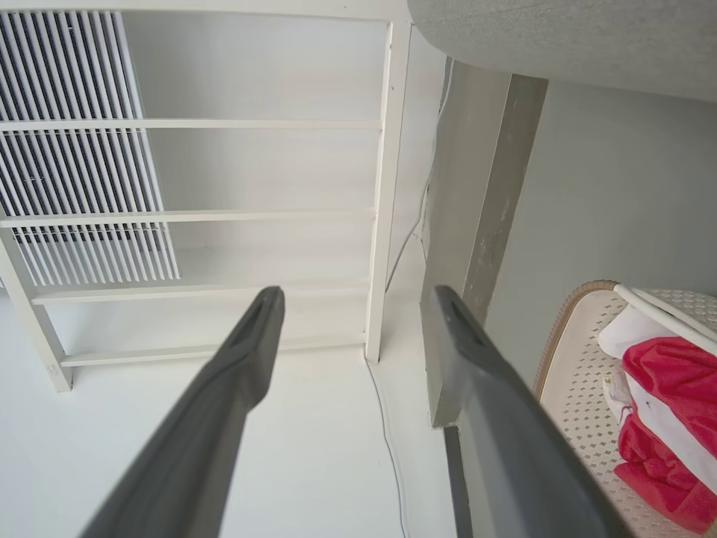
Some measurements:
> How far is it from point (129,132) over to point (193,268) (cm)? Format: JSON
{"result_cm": 45.4}
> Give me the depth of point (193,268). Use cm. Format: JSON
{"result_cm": 107.8}
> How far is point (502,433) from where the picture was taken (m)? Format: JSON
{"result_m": 0.068}
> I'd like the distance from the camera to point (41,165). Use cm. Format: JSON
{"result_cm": 70.5}
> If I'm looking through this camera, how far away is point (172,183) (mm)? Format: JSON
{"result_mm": 982}
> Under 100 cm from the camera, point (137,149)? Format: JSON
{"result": true}
